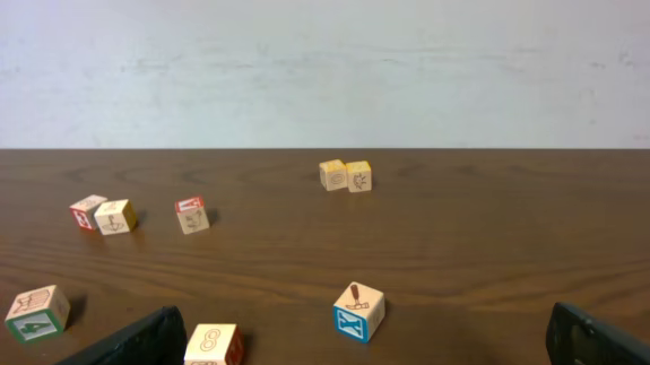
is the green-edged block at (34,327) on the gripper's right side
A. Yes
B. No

B

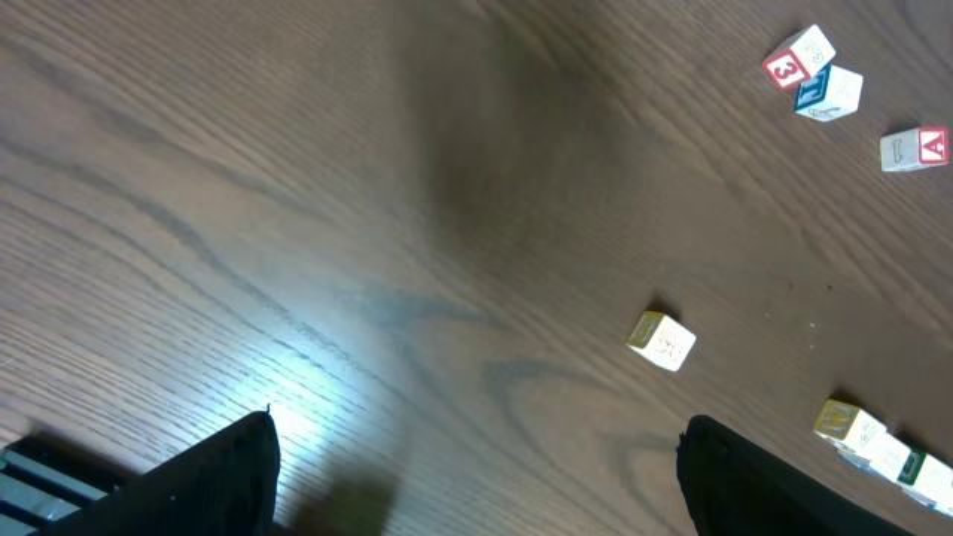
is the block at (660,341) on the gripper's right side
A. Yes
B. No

A

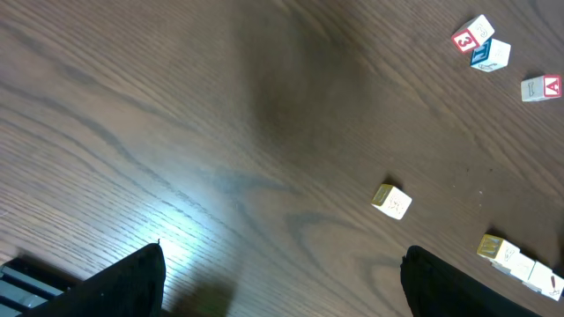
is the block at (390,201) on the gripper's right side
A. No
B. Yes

B

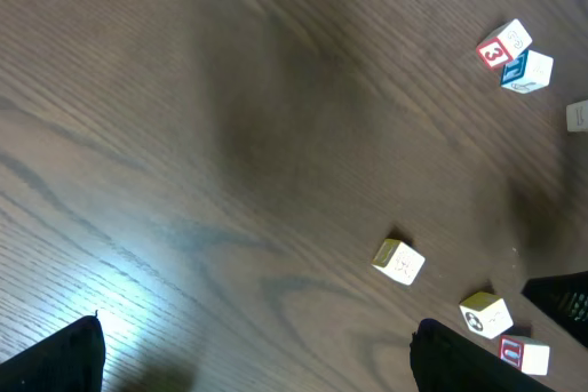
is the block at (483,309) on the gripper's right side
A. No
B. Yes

B

